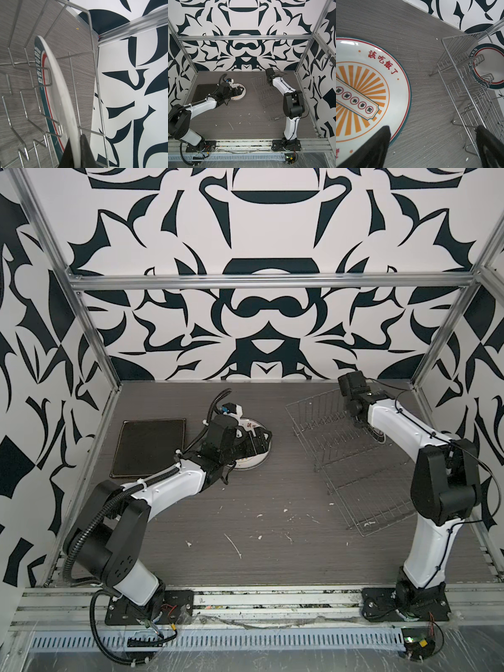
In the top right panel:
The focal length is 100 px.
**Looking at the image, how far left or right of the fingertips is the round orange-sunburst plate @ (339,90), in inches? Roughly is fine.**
left: 6 in

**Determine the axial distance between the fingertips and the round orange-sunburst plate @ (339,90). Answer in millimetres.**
81 mm

